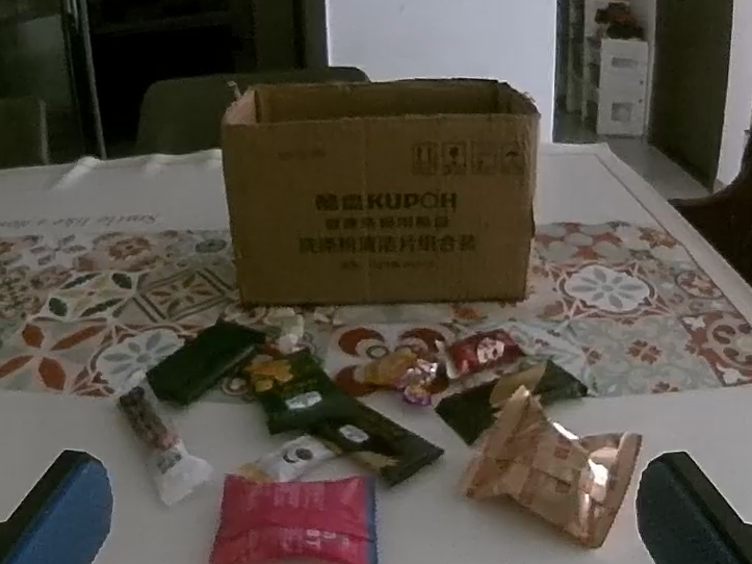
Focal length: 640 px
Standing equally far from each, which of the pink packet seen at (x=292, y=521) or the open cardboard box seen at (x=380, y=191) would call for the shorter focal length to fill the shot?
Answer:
the open cardboard box
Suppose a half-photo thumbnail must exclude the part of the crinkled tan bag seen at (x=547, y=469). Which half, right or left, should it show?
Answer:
left
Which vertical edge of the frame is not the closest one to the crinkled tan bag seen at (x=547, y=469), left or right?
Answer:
left
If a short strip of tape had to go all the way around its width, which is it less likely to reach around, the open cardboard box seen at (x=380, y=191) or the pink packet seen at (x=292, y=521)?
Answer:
the open cardboard box
